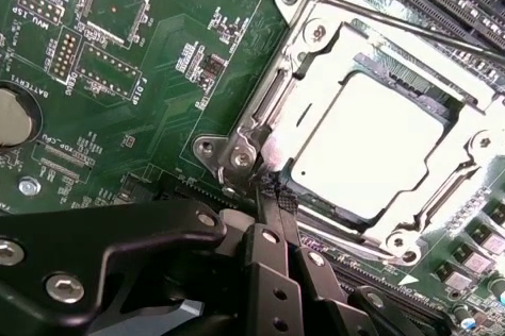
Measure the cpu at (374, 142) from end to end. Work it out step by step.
True span ≈ 4.2 cm
Endpoints: (336, 205), (403, 97)
Apparent span = sqrt((403 - 336)^2 + (205 - 97)^2) = 127 px
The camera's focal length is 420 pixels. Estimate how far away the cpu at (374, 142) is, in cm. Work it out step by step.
Distance from the camera = focal length * true span / apparent span = 420 * 4.2 / 127 = 13.9 cm
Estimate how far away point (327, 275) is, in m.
0.119
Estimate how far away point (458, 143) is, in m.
0.143
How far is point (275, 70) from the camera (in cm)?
13.4
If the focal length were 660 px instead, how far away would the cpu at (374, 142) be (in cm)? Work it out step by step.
Distance from the camera = focal length * true span / apparent span = 660 * 4.2 / 127 = 21.8 cm
